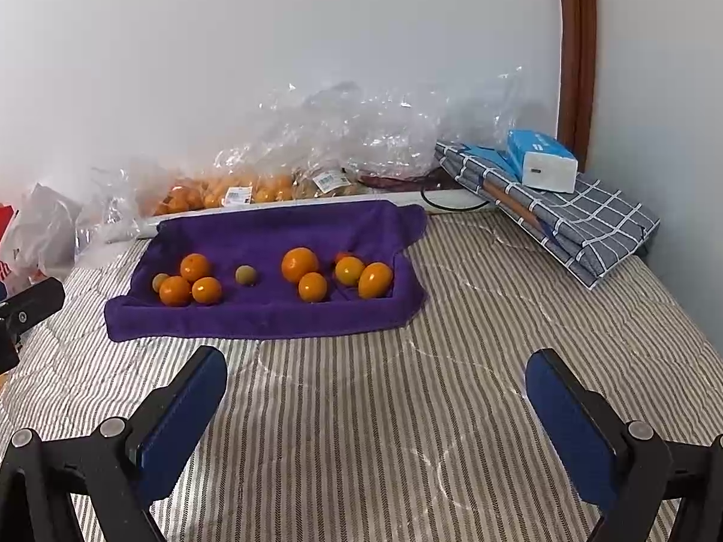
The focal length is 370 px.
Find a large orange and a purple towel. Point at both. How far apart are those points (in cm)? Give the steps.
Large orange: at (301, 261), depth ≈ 40.9 cm
Purple towel: at (367, 229), depth ≈ 48.7 cm
Offset in the image plane ≈ 8.3 cm
Depth offset = 48.7 - 40.9 = 7.8 cm
Straight-line distance = √(offset in the image plane² + depth offset²) = √(8.3² + 7.8²) = 11.4 cm
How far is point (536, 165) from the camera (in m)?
0.497
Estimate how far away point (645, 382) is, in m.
0.271
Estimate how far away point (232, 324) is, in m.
0.354
